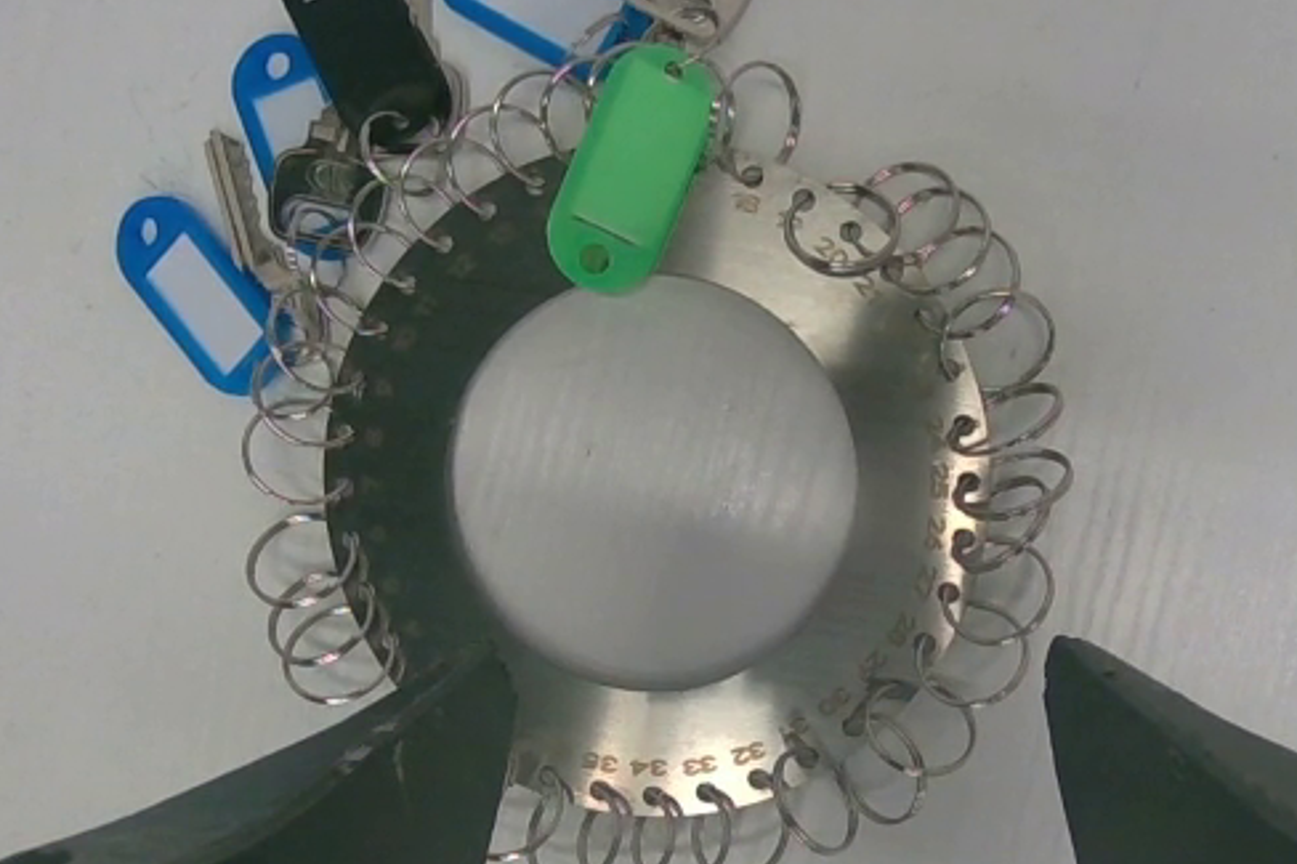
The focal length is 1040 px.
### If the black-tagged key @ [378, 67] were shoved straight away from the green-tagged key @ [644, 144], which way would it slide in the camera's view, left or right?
left

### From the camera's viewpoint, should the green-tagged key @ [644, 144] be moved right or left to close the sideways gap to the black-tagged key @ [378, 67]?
left

